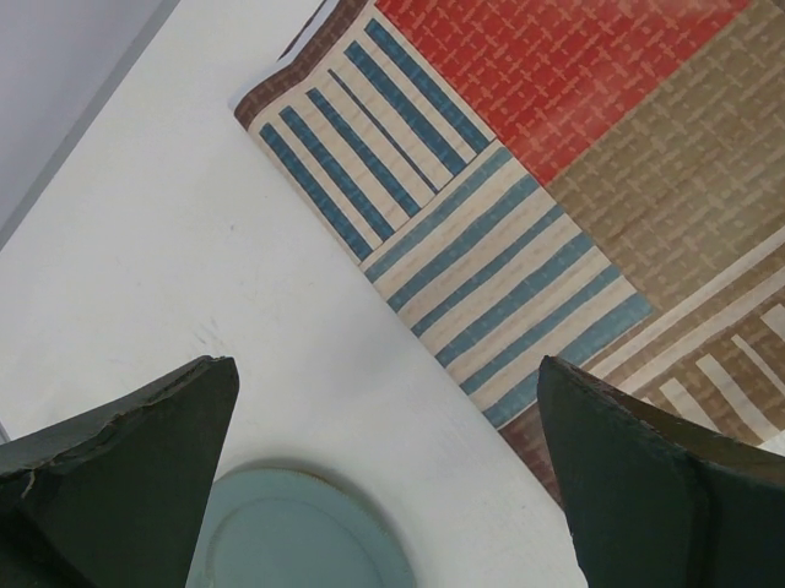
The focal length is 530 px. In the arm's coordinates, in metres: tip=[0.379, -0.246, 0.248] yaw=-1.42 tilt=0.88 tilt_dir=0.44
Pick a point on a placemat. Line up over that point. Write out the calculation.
Placemat: pixel (595, 172)
Where the gripper would land: (497, 310)
Error right in the image ≈ 0.062 m
Error up in the image ≈ 0.090 m
Image right, in the arm's axes = (cos(yaw), sin(yaw)) = (cos(-1.42), sin(-1.42)) = (0.150, -0.989)
Image up, in the arm's axes = (-sin(yaw), cos(yaw)) = (0.989, 0.150)
Move = error right · image right + error up · image up = 0.062 · (0.150, -0.989) + 0.090 · (0.989, 0.150) = (0.098, -0.048) m
Goal = tip + move = (0.379, -0.246) + (0.098, -0.048) = (0.477, -0.294) m
Length of the move = √(0.098² + (-0.048)²) = 0.109 m
Lined up to begin with (within 0.02 m)? 0.109 ≥ 0.02, so no
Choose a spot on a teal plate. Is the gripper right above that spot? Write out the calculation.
Teal plate: pixel (291, 535)
Where the gripper would land: (497, 310)
Error right in the image ≈ -0.166 m
Error up in the image ≈ -0.190 m
Image right, in the arm's axes = (cos(yaw), sin(yaw)) = (cos(-1.42), sin(-1.42)) = (0.150, -0.989)
Image up, in the arm's axes = (-sin(yaw), cos(yaw)) = (0.989, 0.150)
Move = error right · image right + error up · image up = -0.166 · (0.150, -0.989) + (-0.190) · (0.989, 0.150) = (-0.213, 0.136) m
Goal = tip + move = (0.379, -0.246) + (-0.213, 0.136) = (0.166, -0.110) m
Length of the move = √((-0.213)² + 0.136²) = 0.253 m
Lined up (within 0.02 m)? 0.253 ≥ 0.02, so no
